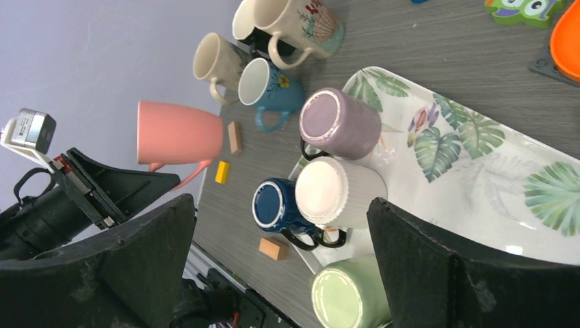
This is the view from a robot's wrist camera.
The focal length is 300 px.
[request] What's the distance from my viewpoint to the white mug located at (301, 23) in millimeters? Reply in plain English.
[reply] About 443 mm.
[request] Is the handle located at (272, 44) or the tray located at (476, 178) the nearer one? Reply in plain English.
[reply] The tray.
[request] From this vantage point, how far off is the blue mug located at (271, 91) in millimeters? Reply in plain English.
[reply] Close to 481 mm.
